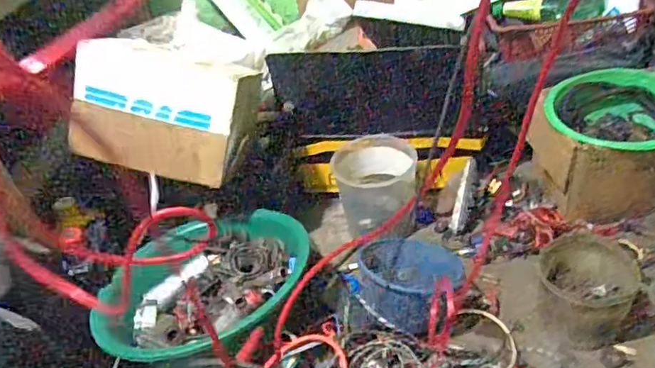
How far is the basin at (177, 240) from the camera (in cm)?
95.8
